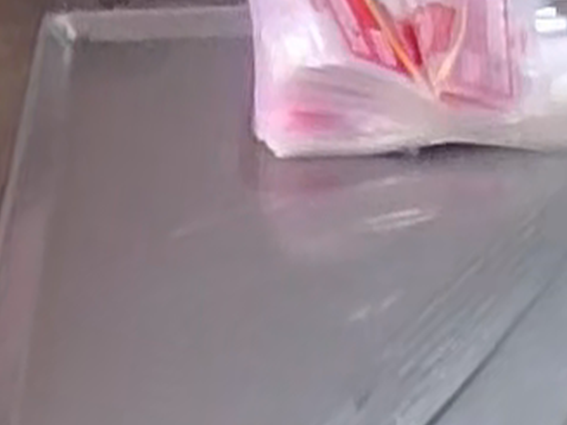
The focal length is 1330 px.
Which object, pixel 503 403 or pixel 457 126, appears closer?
pixel 503 403

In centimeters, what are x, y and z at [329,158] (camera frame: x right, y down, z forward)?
(2.5, -3.0, 72.9)

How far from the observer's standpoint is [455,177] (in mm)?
726

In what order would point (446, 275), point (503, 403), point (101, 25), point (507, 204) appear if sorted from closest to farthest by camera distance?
point (503, 403)
point (446, 275)
point (507, 204)
point (101, 25)

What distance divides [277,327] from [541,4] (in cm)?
30.4

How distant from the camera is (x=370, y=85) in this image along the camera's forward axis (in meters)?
0.70

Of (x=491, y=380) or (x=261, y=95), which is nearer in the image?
(x=491, y=380)

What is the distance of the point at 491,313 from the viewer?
62.1cm

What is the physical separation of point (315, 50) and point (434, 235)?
117 millimetres

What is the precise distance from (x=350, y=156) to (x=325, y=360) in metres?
0.13

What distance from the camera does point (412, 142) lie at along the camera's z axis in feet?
2.38

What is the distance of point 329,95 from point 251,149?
0.193 feet

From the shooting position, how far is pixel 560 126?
0.74 metres

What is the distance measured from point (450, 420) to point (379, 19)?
0.914 feet

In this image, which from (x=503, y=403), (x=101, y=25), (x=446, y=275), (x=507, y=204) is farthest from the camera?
(x=101, y=25)

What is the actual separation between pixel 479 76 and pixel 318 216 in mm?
129

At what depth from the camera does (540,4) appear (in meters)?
0.83

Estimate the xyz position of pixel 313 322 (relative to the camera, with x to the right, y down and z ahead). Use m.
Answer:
(0.015, 0.053, 0.644)

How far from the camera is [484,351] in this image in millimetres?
598

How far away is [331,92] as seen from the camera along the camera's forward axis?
27.77 inches

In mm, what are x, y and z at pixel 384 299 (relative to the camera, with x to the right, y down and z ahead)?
(48, 41, 627)

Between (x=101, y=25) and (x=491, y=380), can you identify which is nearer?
(x=491, y=380)

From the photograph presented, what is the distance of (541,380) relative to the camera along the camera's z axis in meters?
0.58
